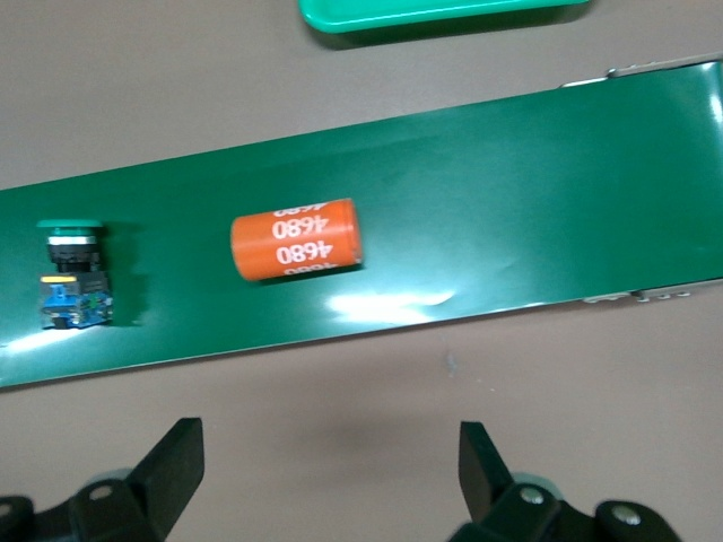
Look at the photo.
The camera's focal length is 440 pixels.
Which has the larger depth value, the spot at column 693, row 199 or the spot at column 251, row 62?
The spot at column 251, row 62.
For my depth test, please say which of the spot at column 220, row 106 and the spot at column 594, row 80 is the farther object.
The spot at column 220, row 106.
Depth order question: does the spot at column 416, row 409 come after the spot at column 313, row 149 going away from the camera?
Yep.
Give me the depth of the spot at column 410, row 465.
Approx. 15.6in.
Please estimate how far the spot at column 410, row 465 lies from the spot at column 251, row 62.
Approx. 15.3in.
